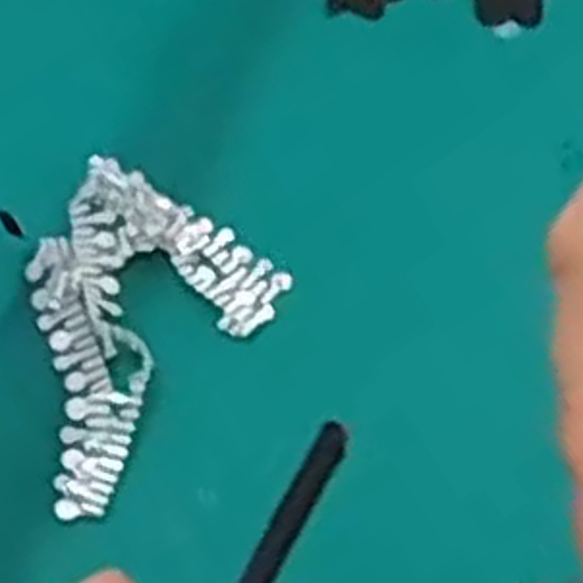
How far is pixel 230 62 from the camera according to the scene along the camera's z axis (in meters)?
0.733

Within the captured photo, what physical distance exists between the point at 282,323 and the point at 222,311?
2.8 centimetres

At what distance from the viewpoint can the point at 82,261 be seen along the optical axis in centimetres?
65.2

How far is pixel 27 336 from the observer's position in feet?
2.073

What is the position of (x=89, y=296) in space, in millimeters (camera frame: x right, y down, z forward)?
(-94, 2, 641)

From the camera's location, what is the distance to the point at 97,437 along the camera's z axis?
604 mm

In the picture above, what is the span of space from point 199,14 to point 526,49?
0.561ft

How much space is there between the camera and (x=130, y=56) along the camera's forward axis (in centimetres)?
74.2

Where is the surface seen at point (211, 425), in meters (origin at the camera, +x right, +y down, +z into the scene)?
(-0.035, 0.059, 0.611)

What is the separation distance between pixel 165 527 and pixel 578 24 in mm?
348

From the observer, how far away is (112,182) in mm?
663

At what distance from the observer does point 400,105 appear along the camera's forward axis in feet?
2.357

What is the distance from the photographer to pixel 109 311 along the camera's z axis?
2.092ft

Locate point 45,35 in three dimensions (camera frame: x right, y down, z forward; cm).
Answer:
(-13.5, -14.0, 75.5)

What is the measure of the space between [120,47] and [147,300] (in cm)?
17.3

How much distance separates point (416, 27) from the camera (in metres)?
0.744
